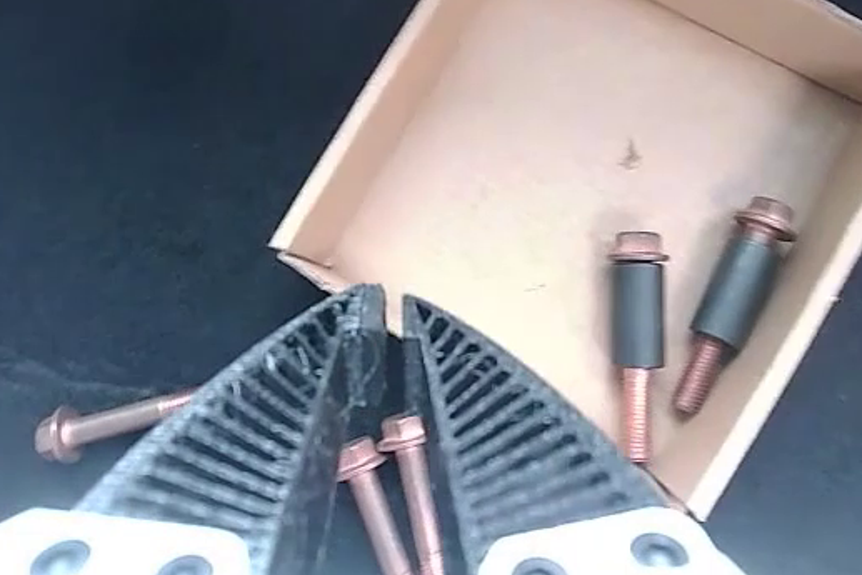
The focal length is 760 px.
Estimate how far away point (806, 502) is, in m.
0.250
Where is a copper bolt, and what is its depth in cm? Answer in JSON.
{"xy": [359, 457], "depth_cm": 25.9}
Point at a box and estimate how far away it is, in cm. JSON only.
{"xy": [592, 77], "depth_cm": 28.3}
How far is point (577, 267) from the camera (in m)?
0.271
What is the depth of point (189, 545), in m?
0.073
